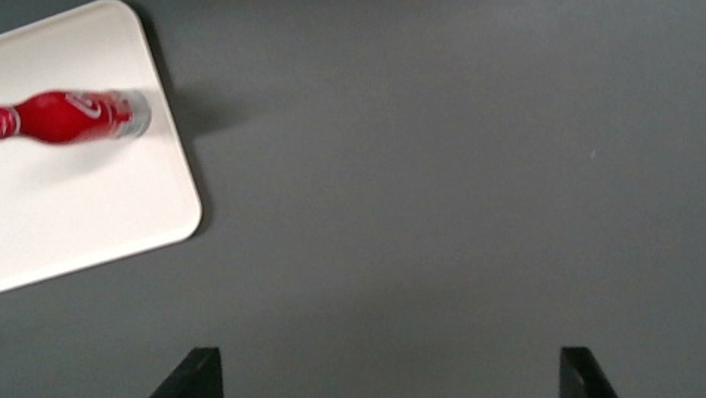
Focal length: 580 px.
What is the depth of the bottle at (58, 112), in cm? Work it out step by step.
True size: about 4.5 cm
Opposite edges: (58, 91), (58, 143)
Apparent size = 143 - 91 = 52 px
Depth = focal length * true size / apparent size = 580 * 4.5 / 52 = 50.2 cm
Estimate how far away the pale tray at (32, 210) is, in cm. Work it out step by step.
True size: about 26.7 cm
Opposite edges: (6, 35), (73, 270)
Apparent size = sqrt((73 - 6)^2 + (270 - 35)^2) = 244 px
Depth = focal length * true size / apparent size = 580 * 26.7 / 244 = 63.5 cm
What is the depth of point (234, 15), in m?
0.593
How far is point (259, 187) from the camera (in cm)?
61.3
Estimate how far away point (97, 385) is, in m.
0.657
